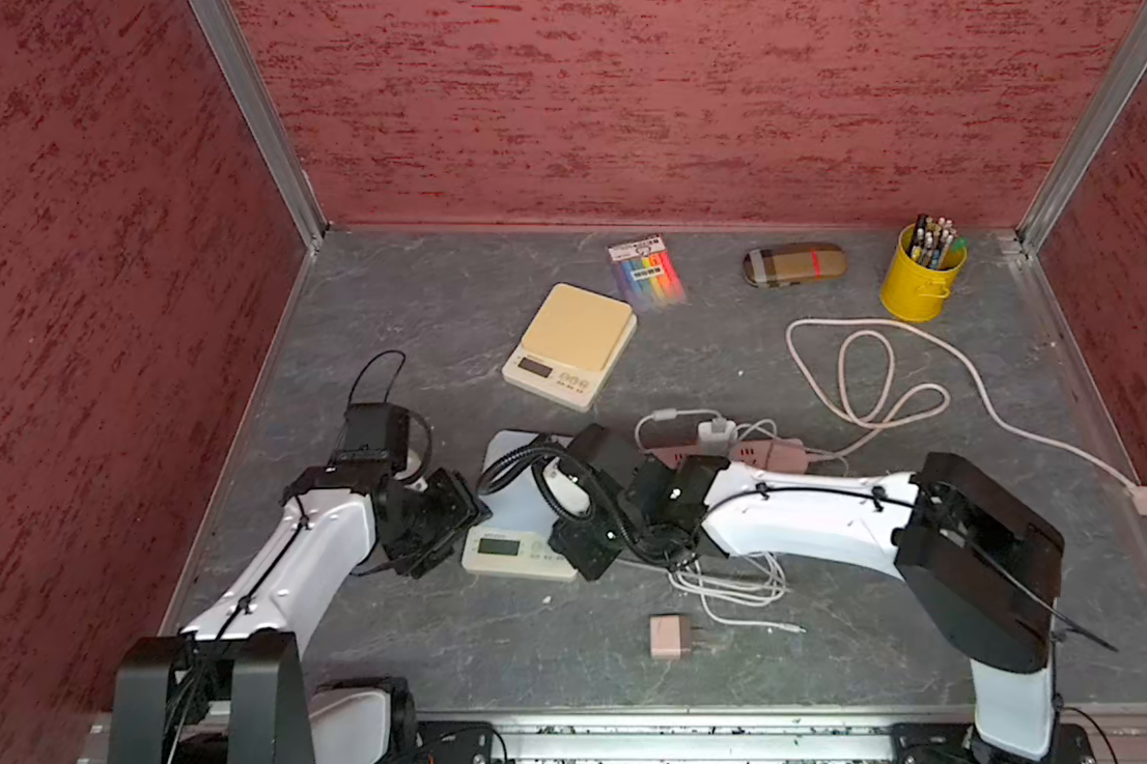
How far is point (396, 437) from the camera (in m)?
0.741
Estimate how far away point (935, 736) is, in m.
0.768
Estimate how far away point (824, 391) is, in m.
1.037
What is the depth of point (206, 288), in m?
0.973
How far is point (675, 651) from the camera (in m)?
0.809
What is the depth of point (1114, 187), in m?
1.077
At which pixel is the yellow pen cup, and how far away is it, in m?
(925, 260), 1.023 m
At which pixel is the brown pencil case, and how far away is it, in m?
(781, 263), 1.161 m
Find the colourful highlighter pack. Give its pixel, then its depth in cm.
(646, 277), 115.6 cm
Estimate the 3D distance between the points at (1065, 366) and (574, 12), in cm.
86.9
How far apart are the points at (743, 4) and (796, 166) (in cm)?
28.6
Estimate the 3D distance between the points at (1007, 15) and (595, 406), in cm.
74.5
